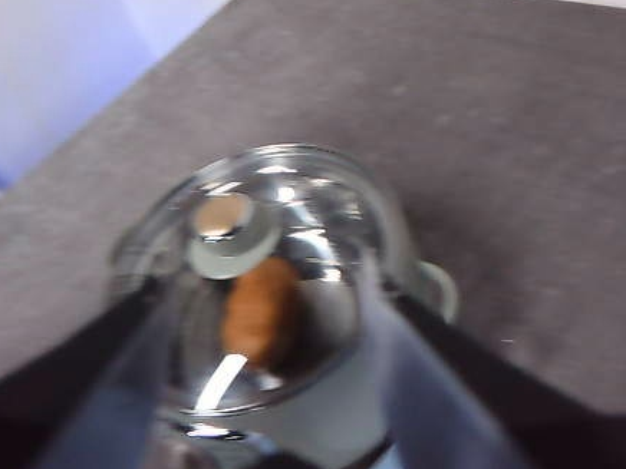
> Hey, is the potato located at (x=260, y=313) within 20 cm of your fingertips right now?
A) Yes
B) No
B
